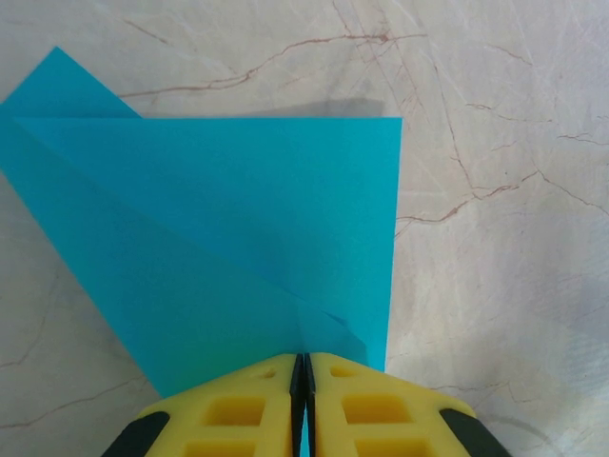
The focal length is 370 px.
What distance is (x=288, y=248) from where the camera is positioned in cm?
8.4

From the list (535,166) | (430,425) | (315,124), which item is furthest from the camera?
(535,166)

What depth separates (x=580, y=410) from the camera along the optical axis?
0.203 meters

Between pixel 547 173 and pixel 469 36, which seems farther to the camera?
pixel 547 173

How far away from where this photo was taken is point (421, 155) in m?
0.100

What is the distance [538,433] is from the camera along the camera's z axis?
0.180 metres

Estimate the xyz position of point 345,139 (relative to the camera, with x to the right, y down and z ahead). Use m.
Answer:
(0.011, -0.020, 0.085)

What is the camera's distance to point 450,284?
119 mm

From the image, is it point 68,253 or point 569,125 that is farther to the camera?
point 569,125

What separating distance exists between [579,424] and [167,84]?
0.263m

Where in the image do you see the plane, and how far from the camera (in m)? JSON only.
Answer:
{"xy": [239, 248], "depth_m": 0.078}

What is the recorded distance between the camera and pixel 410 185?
101 mm

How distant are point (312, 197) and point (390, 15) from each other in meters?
0.046

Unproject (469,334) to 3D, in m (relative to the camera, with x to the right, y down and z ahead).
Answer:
(0.060, 0.037, 0.131)

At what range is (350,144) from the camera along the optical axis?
3.37 inches

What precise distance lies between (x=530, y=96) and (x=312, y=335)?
0.104 metres

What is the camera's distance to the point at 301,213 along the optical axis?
0.273ft
